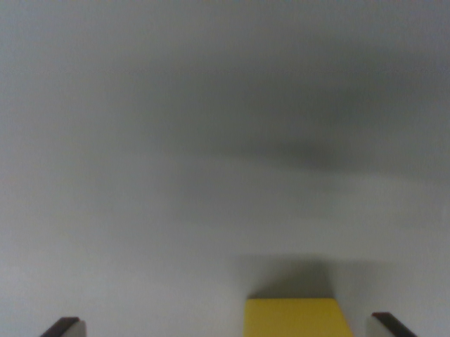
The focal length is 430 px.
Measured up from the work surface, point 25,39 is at 0.0 centimeters.
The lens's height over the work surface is 19.9 centimeters.
